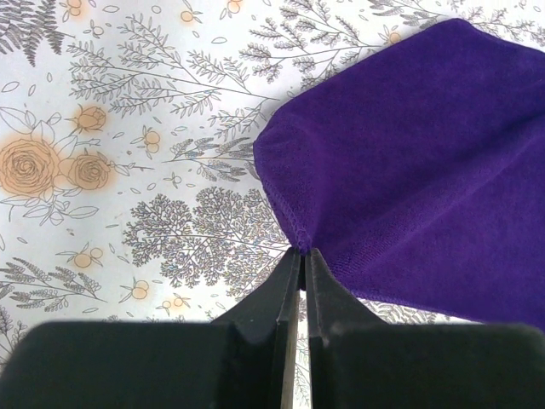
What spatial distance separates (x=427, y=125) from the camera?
0.300 m

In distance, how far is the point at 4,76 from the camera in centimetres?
27.8

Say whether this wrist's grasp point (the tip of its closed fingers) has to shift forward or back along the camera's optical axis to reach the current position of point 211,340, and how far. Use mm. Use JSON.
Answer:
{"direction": "back", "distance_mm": 114}

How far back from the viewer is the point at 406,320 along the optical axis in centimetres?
32.2

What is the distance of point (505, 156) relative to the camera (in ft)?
0.972

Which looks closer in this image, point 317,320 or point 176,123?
point 317,320

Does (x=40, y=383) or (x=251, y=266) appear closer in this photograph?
(x=40, y=383)

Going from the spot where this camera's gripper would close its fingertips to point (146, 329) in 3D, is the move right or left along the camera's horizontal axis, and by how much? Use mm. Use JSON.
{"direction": "left", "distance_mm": 24}

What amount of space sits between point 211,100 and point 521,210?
0.287 meters

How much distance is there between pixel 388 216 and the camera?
0.277 metres

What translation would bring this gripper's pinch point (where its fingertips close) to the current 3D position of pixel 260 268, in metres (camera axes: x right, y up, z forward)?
(-0.022, -0.032, 0.157)

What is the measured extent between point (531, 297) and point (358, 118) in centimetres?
23.3

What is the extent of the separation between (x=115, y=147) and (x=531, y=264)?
371 mm

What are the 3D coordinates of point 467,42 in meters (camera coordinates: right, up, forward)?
(0.171, 0.142, 0.304)

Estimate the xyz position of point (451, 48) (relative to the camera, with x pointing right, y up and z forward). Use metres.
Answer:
(0.155, 0.136, 0.303)

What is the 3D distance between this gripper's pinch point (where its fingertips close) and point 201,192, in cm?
16.6

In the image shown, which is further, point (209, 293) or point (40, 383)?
point (209, 293)

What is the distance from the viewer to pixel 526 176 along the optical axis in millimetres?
309

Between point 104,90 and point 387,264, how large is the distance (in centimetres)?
25.6

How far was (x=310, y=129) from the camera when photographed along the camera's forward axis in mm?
287

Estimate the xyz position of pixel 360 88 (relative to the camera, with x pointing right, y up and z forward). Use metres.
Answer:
(0.073, 0.096, 0.296)

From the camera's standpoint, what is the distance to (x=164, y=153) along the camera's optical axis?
0.960ft

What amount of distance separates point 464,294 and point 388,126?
0.530ft

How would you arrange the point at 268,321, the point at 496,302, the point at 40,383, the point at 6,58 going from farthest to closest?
the point at 496,302
the point at 6,58
the point at 268,321
the point at 40,383

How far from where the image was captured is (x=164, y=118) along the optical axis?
0.291m

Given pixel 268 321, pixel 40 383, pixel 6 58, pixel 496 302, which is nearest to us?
pixel 40 383

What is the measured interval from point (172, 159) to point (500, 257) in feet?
0.962
